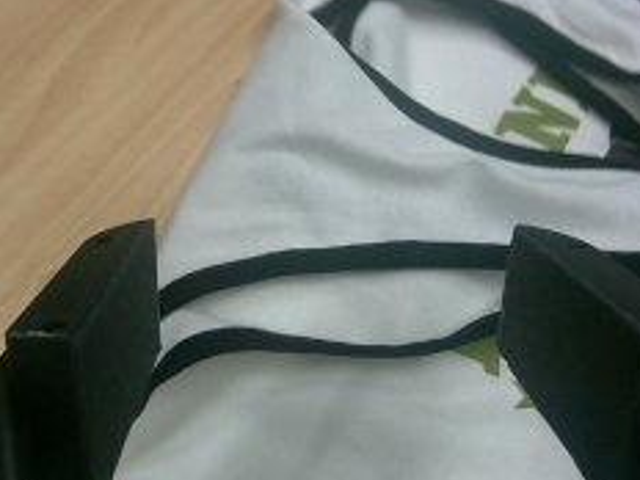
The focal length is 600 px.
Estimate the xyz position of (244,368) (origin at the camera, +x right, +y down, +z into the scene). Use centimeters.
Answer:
(-2.2, 3.7, 17.4)

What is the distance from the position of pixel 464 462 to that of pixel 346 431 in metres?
0.032

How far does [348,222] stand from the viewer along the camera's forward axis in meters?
0.192

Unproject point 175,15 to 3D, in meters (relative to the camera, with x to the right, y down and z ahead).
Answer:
(-0.061, -0.094, 0.244)

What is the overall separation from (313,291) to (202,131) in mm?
76

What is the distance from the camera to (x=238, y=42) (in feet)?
0.778

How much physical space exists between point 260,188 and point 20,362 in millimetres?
137

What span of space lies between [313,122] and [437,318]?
7.2 cm

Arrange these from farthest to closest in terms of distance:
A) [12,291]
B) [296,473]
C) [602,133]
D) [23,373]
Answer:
[602,133], [12,291], [296,473], [23,373]

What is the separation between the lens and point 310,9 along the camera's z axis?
0.233 meters

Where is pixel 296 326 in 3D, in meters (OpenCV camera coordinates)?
(-0.007, 0.026, 0.178)

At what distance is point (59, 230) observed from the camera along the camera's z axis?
0.643ft

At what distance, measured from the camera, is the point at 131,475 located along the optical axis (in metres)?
0.158

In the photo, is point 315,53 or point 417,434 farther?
point 315,53

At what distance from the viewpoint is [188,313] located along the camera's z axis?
18.0 cm

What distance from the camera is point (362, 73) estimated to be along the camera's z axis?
0.201 metres

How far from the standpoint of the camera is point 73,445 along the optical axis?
0.223 ft

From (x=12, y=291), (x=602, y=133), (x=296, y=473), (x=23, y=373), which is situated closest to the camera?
(x=23, y=373)

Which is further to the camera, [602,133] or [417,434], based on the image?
[602,133]

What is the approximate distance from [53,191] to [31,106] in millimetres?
42

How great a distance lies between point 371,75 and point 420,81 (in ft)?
0.095

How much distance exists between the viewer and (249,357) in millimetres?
176

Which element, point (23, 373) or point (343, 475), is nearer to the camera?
point (23, 373)
